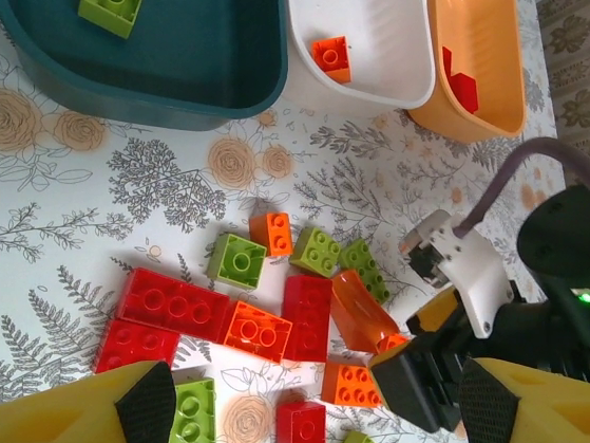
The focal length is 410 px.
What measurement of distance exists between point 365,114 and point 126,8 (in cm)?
21.4

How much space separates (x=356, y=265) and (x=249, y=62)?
0.624 ft

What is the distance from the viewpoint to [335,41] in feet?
1.22

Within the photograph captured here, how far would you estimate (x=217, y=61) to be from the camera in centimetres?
32.5

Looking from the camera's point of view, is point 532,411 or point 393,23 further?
point 393,23

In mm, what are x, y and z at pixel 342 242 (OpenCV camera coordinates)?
(43, 19, 373)

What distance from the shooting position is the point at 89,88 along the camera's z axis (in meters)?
0.21

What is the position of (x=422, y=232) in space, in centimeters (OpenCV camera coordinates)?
(7.9, 0.7, 25.3)

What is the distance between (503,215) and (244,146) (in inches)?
15.09

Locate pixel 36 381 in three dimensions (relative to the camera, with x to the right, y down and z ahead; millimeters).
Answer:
(-145, 90, 232)

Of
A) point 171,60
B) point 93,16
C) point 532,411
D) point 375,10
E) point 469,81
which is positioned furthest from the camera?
point 469,81

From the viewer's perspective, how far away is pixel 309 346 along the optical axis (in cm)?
30.9

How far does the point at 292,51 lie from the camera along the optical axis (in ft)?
0.99

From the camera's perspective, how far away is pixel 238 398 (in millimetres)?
295

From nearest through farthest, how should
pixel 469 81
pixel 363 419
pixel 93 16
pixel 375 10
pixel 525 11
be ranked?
pixel 93 16, pixel 363 419, pixel 375 10, pixel 469 81, pixel 525 11

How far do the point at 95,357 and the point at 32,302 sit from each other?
48 mm

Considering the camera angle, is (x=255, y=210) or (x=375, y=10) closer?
(x=255, y=210)

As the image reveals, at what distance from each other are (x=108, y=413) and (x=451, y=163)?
485 mm

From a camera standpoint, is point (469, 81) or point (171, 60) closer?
point (171, 60)

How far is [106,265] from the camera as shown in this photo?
26.2 centimetres

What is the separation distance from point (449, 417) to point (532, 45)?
26.11 inches

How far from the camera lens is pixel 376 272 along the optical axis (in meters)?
0.38

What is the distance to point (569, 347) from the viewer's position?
21.2 cm
